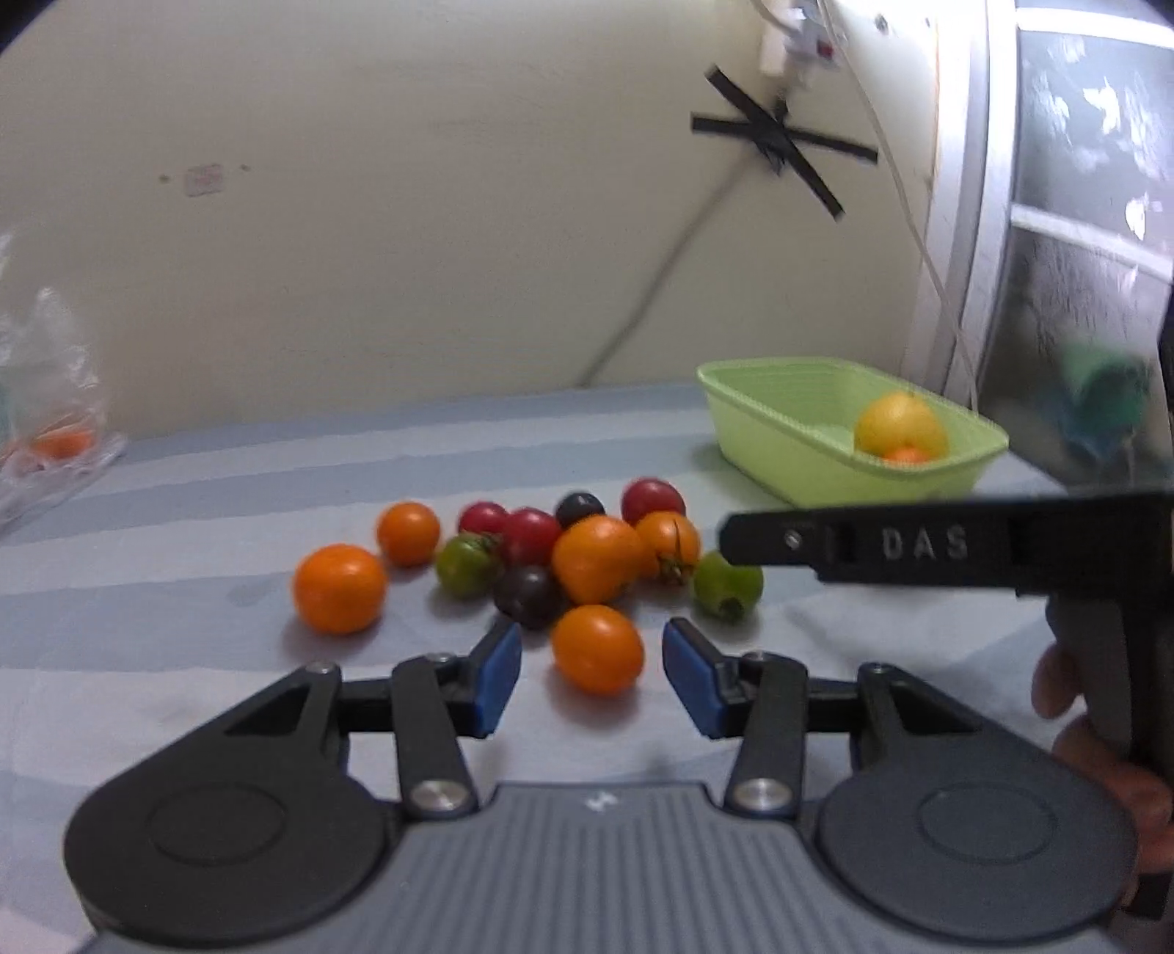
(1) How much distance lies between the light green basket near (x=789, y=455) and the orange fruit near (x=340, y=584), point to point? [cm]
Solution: 22.2 cm
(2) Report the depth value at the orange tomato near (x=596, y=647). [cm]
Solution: 17.0 cm
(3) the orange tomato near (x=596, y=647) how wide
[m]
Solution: 0.032 m
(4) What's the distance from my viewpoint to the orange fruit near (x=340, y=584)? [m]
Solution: 0.185 m
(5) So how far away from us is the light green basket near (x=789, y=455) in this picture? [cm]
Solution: 27.5 cm
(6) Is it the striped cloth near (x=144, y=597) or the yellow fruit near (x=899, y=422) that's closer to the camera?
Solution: the striped cloth
